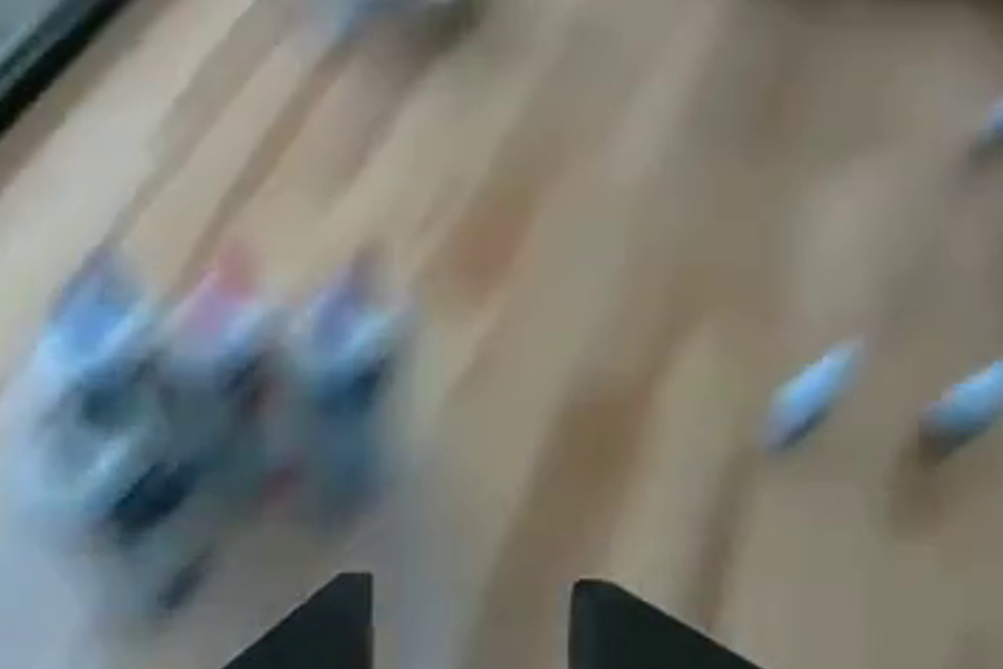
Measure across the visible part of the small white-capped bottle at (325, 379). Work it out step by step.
Actual span ≈ 3.6 cm
Endpoints: (289, 374), (390, 390)
Span in the image = sqrt((390 - 289)^2 + (390 - 374)^2) = 102 px
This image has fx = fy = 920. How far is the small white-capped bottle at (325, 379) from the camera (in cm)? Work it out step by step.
Depth = focal length * actual span / span in the image = 920 * 3.6 / 102 = 32.5 cm
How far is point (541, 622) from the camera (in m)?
0.35
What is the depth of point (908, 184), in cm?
49.7
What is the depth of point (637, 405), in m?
0.41
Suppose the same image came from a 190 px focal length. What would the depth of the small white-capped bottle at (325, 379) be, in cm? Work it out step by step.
Depth = focal length * actual span / span in the image = 190 * 3.6 / 102 = 6.7 cm
